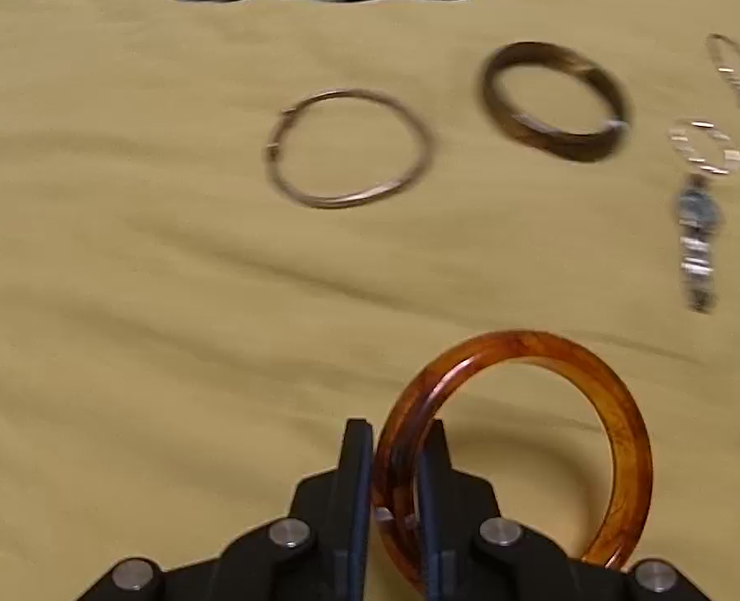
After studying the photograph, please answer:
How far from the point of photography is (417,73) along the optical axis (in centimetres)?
23.1

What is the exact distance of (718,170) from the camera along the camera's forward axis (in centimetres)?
20.6

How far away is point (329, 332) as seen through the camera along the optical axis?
167mm

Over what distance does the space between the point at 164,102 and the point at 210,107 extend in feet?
0.092

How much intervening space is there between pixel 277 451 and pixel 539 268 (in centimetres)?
11.1

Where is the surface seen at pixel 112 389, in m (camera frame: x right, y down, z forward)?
(-0.088, 0.030, 0.157)

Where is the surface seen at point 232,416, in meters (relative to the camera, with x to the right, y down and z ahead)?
(-0.044, 0.037, 0.154)

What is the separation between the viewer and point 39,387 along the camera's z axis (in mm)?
156

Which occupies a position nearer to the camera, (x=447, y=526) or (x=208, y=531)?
(x=447, y=526)

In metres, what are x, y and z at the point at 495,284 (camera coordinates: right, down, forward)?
(0.044, -0.006, 0.176)

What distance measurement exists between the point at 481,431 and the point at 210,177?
0.144m

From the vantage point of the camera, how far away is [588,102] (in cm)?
22.3

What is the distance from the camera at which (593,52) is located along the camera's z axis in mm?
245

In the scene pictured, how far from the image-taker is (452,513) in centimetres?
8.5

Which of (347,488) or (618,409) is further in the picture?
(618,409)

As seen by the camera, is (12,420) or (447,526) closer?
(447,526)

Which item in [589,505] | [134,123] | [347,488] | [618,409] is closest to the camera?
[347,488]

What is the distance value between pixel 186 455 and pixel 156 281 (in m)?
0.066

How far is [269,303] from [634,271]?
138mm

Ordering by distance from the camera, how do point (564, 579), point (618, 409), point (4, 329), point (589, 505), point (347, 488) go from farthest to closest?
point (4, 329) > point (589, 505) > point (618, 409) > point (347, 488) > point (564, 579)

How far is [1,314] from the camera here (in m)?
0.169

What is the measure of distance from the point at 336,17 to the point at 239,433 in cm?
22.8

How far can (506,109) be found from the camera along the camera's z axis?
0.714ft
